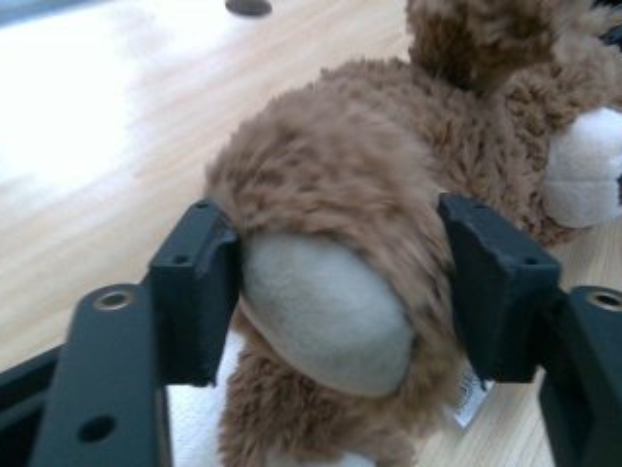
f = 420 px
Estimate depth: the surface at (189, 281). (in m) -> 0.077 meters
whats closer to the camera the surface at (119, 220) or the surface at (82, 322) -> the surface at (82, 322)
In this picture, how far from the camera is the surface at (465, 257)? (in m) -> 0.091 meters
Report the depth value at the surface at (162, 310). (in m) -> 0.079 meters
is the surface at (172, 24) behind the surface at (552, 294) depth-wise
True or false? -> true
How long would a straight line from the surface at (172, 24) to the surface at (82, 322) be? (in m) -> 0.401 meters
